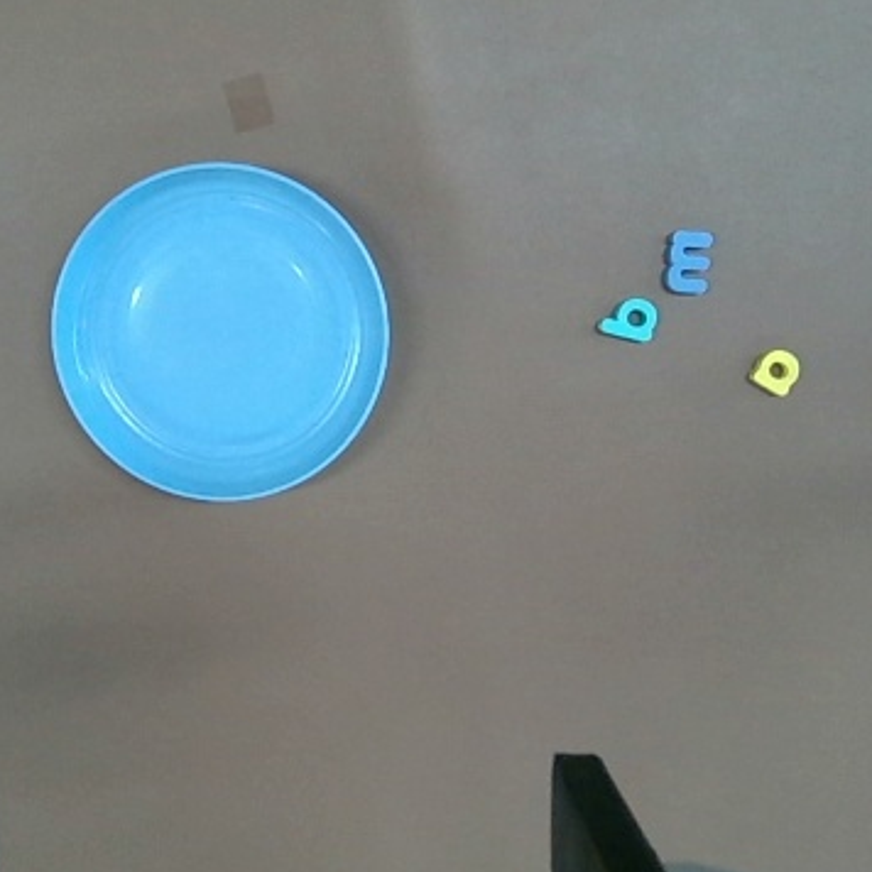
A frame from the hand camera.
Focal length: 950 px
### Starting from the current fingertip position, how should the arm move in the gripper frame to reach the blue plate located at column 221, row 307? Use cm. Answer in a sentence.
Head 5.9 centimeters to the left, 9.2 centimeters up and 41.7 centimeters forward.

